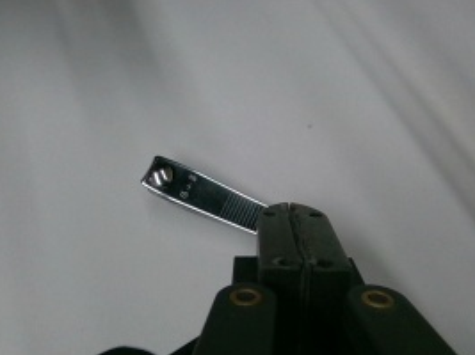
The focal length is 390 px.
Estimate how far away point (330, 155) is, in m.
0.129
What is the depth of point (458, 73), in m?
0.128
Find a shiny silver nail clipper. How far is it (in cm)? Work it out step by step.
Position in the image: (203, 197)
Endpoints: (196, 211), (211, 179)
Span in pixels = sqrt((211 - 196)^2 + (211 - 179)^2) = 35 px
Physical span: about 1.2 cm
Depth = focal length * physical span / span in pixels = 390 * 1.2 / 35 = 13.4 cm
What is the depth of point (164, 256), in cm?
13.1
